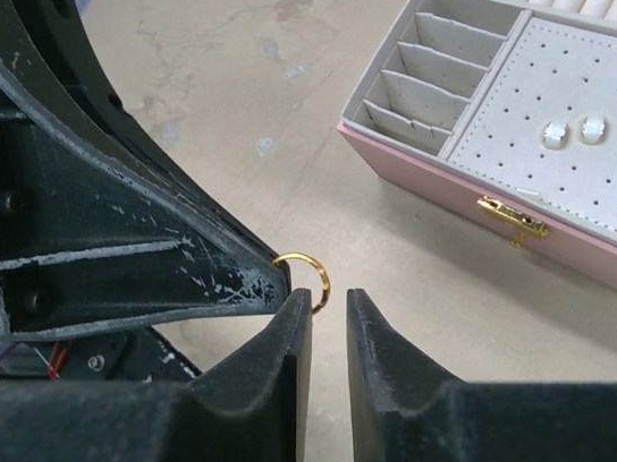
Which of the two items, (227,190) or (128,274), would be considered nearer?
(128,274)

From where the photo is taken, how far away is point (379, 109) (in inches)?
11.22

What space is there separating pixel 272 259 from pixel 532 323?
20.4 cm

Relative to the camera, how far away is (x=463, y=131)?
0.855 feet

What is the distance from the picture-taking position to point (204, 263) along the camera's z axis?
5.81 inches

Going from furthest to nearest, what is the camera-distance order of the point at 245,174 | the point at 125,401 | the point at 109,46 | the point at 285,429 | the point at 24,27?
the point at 109,46
the point at 245,174
the point at 24,27
the point at 285,429
the point at 125,401

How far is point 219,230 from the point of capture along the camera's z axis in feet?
0.475

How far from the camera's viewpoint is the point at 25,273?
0.145 meters

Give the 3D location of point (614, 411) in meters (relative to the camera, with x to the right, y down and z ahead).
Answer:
(0.021, 0.012, 0.032)

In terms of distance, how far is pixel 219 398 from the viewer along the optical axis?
7.1cm

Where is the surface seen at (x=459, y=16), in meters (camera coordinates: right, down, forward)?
(0.090, -0.127, 0.291)

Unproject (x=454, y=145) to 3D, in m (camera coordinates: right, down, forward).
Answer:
(0.077, -0.045, 0.260)

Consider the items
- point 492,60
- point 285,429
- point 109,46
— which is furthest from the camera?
point 109,46

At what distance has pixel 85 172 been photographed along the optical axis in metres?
0.140

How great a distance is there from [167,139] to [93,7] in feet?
0.781

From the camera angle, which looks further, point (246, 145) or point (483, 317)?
point (246, 145)

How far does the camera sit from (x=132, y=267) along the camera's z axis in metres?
0.149

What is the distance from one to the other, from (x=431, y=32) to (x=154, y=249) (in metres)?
0.226

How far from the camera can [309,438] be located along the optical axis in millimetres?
331

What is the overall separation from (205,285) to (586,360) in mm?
231

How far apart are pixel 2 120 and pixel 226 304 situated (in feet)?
0.252

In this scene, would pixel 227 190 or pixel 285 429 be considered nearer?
pixel 285 429

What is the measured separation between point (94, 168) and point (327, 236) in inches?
9.43
